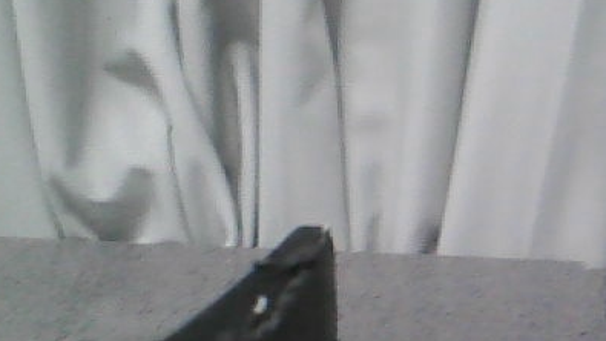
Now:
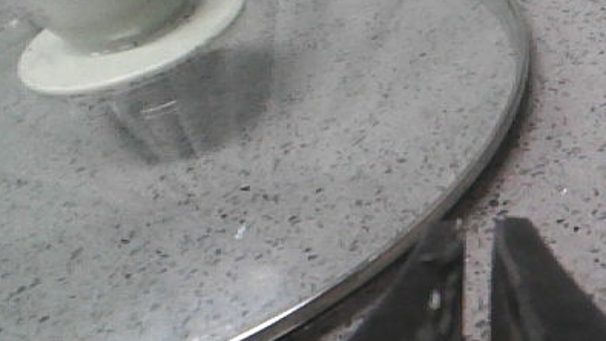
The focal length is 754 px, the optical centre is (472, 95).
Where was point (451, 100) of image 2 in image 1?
out of view
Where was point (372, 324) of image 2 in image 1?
on the gripper
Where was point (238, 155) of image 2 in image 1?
out of view
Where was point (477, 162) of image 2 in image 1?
out of view
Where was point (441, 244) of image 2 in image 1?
on the gripper
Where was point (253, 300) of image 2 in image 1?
out of view
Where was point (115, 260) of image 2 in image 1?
out of view
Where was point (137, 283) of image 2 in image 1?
out of view
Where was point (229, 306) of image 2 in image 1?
out of view
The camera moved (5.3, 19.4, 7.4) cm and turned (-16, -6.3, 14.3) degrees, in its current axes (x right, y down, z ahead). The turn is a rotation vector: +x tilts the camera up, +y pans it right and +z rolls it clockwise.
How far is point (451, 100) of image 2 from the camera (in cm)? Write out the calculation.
Same point in image 1: out of view, so can't triangulate
Estimated depth ≈ 23.9 cm
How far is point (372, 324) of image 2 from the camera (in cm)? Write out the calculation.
Same point in image 1: it moves with the camera, so can't triangulate
Estimated depth ≈ 8.1 cm
